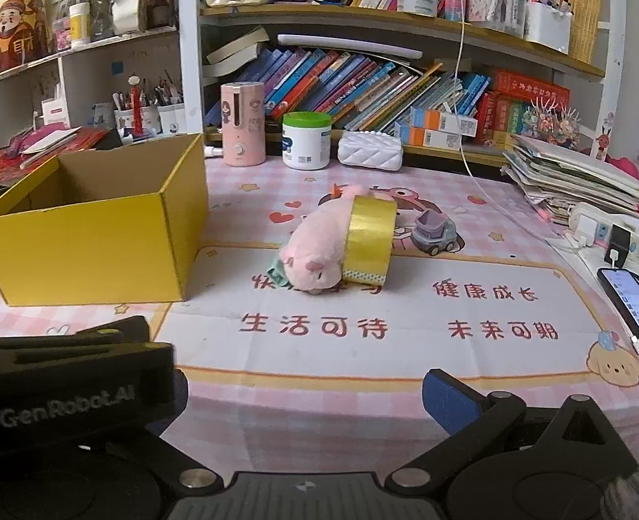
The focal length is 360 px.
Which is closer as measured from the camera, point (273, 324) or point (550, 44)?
point (273, 324)

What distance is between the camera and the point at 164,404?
7.8 cm

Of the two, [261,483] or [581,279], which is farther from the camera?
[581,279]

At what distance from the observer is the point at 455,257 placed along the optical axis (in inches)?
17.52

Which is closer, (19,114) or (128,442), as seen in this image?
(128,442)

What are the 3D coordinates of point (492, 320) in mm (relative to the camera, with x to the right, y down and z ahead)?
(180, 60, 345)

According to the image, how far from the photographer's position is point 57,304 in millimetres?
318

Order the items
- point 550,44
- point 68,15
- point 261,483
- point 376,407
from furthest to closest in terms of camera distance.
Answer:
point 68,15, point 550,44, point 376,407, point 261,483

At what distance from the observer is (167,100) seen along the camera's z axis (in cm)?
86.5

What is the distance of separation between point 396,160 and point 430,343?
0.441 m

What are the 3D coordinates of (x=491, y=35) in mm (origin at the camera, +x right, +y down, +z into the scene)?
(354, -463, 579)

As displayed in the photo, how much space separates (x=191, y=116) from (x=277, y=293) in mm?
539

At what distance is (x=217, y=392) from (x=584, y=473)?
259mm

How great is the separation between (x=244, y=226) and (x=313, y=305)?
18.1 centimetres

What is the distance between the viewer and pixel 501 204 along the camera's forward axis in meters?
0.612

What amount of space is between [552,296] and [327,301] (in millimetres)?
286

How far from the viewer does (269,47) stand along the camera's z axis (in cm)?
71.5

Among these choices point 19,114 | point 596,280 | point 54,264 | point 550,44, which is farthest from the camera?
point 19,114

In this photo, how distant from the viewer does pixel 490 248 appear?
0.472 metres

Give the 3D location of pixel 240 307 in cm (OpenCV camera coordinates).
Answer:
(-7.7, 4.6, 34.4)

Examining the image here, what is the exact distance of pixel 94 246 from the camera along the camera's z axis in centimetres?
29.5

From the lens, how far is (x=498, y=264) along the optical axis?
439 mm

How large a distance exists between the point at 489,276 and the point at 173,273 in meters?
0.358
